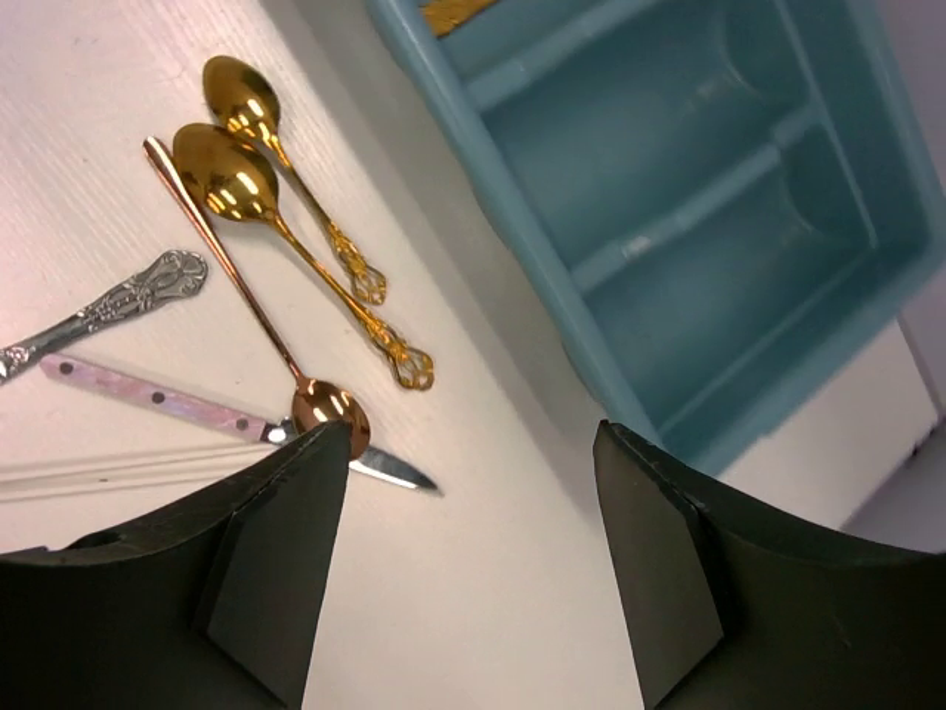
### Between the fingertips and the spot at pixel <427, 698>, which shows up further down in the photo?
In the photo, the spot at pixel <427, 698> appears further down.

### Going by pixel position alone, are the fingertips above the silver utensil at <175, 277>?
No.

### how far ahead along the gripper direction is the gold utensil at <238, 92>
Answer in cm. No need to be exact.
Something like 23 cm.

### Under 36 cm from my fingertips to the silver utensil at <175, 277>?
Yes.

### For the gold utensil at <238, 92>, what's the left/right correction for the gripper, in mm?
I'd say 128 mm to the left.

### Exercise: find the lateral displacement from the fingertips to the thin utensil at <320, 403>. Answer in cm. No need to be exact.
That's 9 cm to the left.

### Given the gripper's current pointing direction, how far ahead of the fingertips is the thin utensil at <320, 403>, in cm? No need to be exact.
Something like 12 cm.

